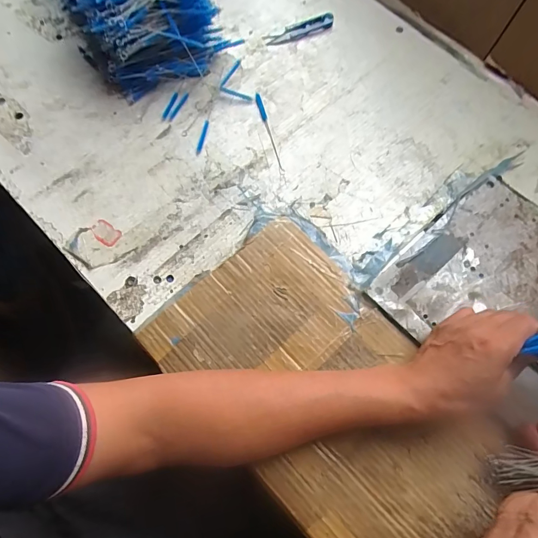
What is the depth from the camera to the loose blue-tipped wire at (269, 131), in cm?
51.6
